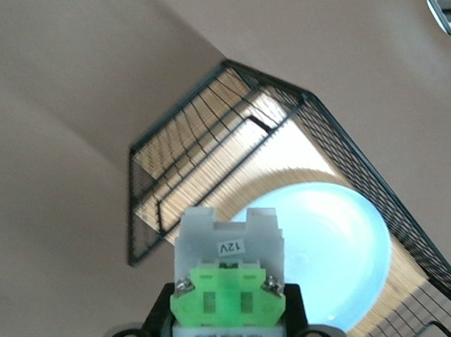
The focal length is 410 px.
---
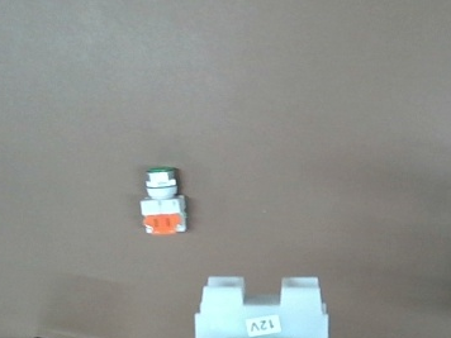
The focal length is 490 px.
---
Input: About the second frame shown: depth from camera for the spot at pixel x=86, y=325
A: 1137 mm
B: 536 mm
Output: B
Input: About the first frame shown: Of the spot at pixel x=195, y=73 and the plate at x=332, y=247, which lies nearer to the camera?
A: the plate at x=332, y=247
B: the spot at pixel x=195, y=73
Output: A
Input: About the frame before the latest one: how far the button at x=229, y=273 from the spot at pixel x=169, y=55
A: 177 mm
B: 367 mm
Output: B
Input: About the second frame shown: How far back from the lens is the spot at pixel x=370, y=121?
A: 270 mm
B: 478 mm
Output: B
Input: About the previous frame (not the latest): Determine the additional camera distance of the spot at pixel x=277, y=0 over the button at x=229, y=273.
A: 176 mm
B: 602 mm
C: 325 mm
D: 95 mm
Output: C
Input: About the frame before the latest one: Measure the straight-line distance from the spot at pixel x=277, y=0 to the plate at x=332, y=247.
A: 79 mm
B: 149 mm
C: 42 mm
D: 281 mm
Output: D
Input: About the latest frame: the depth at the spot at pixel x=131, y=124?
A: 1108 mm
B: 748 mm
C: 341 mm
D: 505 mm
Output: D
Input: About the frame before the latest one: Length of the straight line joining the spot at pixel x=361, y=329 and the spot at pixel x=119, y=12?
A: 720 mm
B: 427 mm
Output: B
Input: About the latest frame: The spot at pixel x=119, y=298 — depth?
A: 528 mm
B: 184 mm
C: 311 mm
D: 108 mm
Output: A
